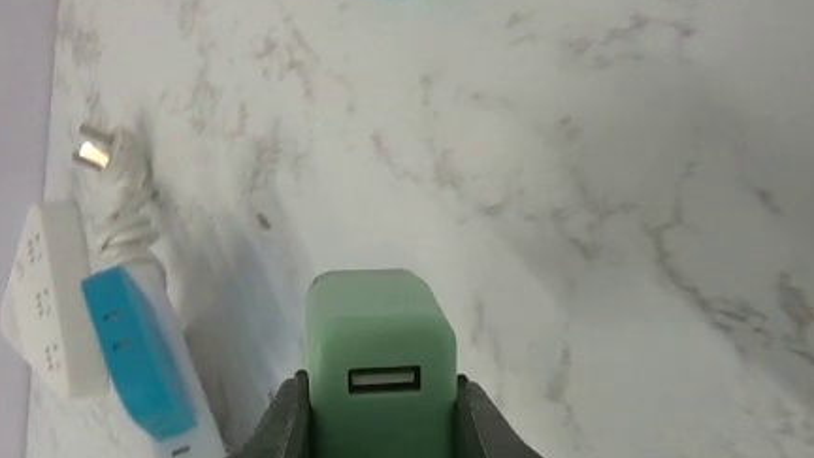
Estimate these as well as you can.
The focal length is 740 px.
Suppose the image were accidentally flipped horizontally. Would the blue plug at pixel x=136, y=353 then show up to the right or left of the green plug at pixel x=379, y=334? right
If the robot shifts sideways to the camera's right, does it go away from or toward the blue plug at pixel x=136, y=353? away from
